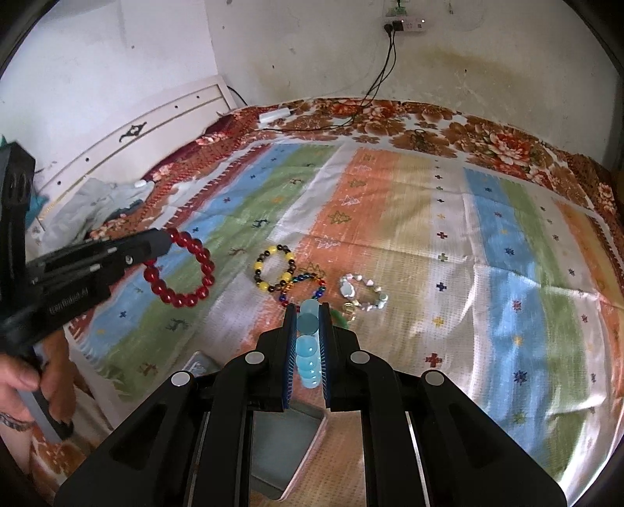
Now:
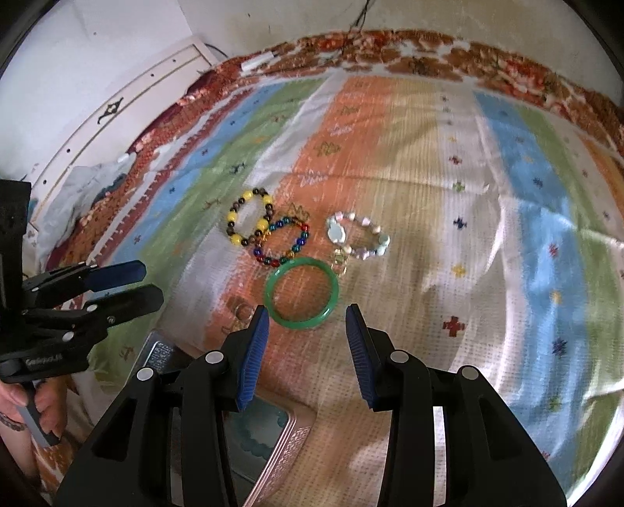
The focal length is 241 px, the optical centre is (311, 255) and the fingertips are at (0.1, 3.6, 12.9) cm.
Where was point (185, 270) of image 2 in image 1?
[215, 305]
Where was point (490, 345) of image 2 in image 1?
[461, 373]
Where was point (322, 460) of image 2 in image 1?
[335, 459]
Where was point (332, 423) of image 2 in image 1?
[343, 430]
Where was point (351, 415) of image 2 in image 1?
[358, 424]
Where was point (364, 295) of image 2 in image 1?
[366, 337]
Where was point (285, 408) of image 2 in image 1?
[315, 417]
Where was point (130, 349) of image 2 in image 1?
[151, 366]
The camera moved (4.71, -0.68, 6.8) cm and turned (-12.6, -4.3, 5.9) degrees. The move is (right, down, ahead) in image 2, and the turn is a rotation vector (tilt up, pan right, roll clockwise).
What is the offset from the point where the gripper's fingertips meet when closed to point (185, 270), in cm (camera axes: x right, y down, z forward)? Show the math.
Same point in image 1: (215, 305)
Lens distortion: too large to triangulate
Depth by eye ~ 27.0 cm
Right of the camera ~ -15.6 cm
Down from the camera ~ 1.8 cm
From the fingertips = (right, down, depth) - fingertips = (-15.6, 1.8, 27.0) - (0.1, 3.6, 12.9) = (-15.7, -1.8, 14.1) cm
Is that point where the fingertips would close? no
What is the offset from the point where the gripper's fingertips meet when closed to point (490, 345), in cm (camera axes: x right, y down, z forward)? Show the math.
Same point in image 1: (461, 373)
Lens distortion: too large to triangulate
Depth by eye ~ 15.2 cm
Right of the camera ~ 15.3 cm
Down from the camera ~ 7.7 cm
From the fingertips = (right, down, depth) - fingertips = (15.3, 7.7, 15.2) - (0.1, 3.6, 12.9) = (15.2, 4.1, 2.3) cm
Is that point where the fingertips would close? no
